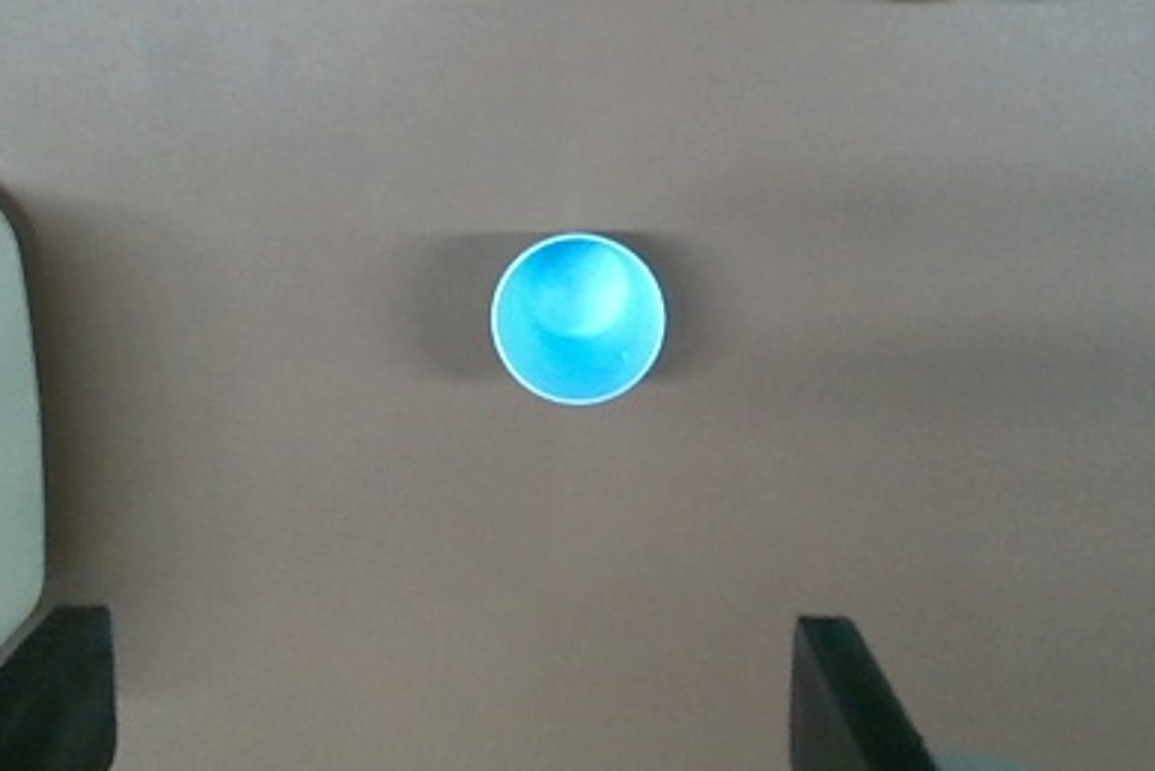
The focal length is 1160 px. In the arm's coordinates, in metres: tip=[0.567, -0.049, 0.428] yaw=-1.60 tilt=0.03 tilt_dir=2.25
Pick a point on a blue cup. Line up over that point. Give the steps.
Blue cup: pixel (573, 305)
Going straight down, the gripper lands at: (524, 278)
Offset right in the image: about 0.024 m
Offset up in the image: about -0.014 m
Image right, in the arm's axes = (cos(yaw), sin(yaw)) = (cos(-1.60), sin(-1.60)) = (-0.029, -1.000)
Image up, in the arm's axes = (-sin(yaw), cos(yaw)) = (1.000, -0.029)
Move = offset right * image right + offset up * image up = 0.024 * (-0.029, -1.000) + (-0.014) * (1.000, -0.029) = (-0.015, -0.024) m
Target = tip + move = (0.567, -0.049) + (-0.015, -0.024) = (0.552, -0.073) m
Distance to move = sqrt((-0.015)^2 + (-0.024)^2) = 0.028 m
Lined up already (within 0.02 m)? 0.028 >= 0.02, so no
